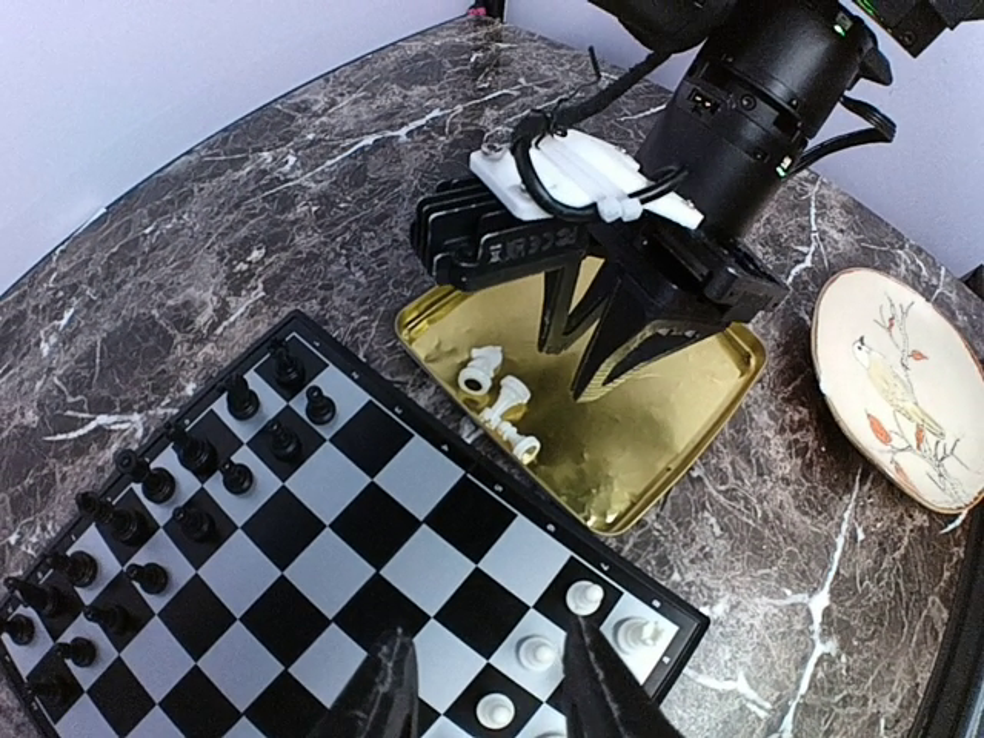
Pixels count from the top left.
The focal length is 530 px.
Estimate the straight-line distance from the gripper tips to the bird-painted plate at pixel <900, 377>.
38.0 cm

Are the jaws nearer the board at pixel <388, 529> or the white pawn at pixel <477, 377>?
the board

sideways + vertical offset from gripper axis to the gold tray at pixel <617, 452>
7.2 cm right, then 6.7 cm down

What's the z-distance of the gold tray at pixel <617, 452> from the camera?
27.8 cm

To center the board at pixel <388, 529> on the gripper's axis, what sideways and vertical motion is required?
4.5 cm left, then 7.6 cm down

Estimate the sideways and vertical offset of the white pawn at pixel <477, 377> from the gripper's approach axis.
0.4 cm left, then 3.1 cm down

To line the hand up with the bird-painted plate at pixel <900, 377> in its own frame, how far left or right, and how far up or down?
30.9 cm right, then 4.2 cm down

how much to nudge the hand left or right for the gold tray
7.2 cm right

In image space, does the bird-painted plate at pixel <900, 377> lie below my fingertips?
no

